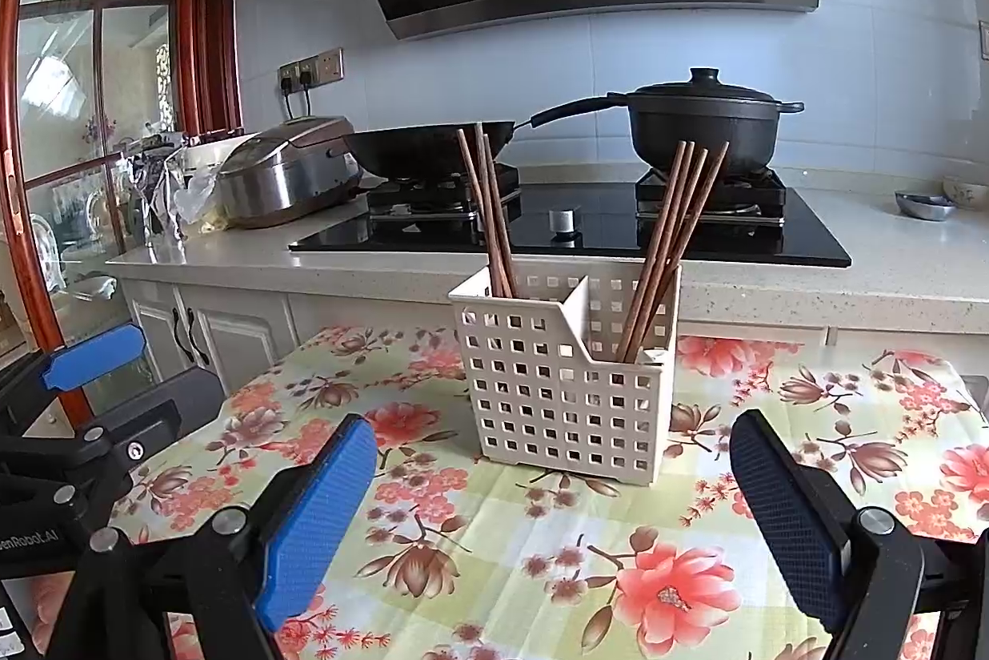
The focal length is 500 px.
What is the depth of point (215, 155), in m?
1.04
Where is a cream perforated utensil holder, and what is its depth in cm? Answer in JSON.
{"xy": [551, 402], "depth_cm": 34.0}
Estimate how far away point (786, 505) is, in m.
0.08
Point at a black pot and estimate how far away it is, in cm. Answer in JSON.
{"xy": [707, 113], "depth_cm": 59.2}
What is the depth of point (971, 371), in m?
0.41
